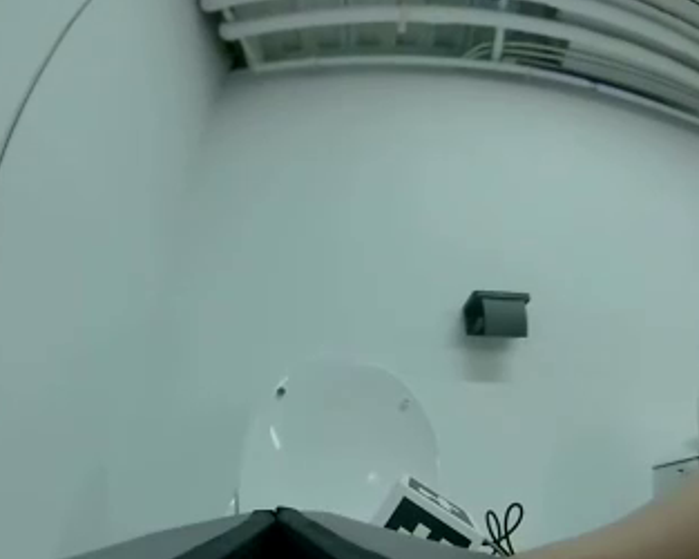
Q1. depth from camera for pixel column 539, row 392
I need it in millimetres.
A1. approx. 956 millimetres

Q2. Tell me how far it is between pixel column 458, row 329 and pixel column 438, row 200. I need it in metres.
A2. approx. 0.510 metres

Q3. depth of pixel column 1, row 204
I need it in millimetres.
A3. approx. 441 millimetres

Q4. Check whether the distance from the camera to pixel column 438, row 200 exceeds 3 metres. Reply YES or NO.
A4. NO

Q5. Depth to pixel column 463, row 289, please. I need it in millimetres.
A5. approx. 1112 millimetres

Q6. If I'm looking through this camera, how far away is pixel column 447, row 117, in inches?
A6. approx. 62.0 inches

